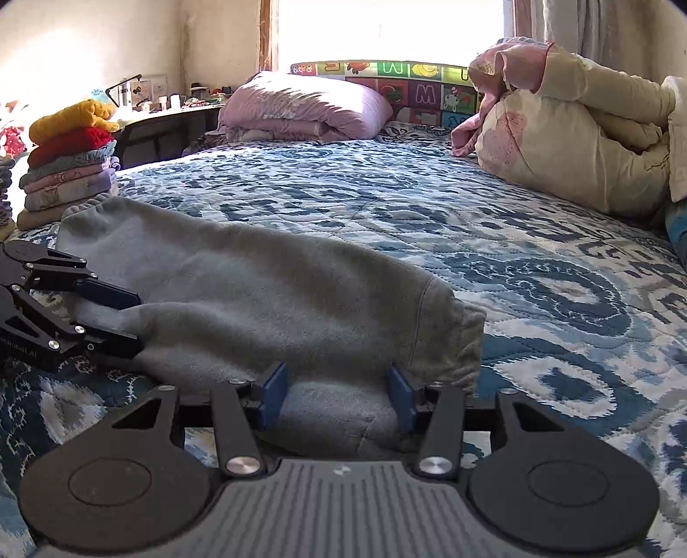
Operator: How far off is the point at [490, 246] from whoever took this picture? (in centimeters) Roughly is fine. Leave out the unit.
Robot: 32
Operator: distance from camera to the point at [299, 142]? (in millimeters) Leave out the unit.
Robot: 1164
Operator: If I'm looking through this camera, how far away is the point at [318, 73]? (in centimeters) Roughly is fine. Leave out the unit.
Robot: 153
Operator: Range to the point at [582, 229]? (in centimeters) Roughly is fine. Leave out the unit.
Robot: 38
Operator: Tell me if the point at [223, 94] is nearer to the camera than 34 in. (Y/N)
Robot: N
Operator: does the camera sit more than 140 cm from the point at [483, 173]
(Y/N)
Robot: N
